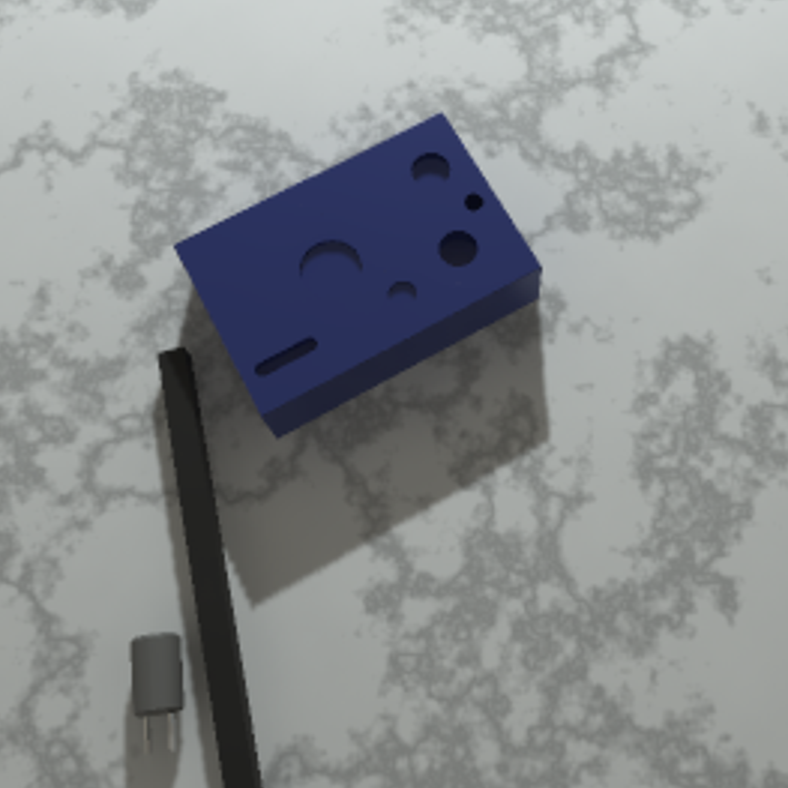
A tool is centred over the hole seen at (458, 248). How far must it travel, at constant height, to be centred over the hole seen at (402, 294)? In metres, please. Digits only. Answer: 0.042
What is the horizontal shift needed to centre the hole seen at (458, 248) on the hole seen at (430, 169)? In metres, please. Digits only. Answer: 0.054
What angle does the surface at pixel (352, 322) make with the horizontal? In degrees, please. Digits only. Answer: 0
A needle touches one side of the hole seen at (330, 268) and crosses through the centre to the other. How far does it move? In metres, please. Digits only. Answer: 0.036
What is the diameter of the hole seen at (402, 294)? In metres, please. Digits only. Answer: 0.016
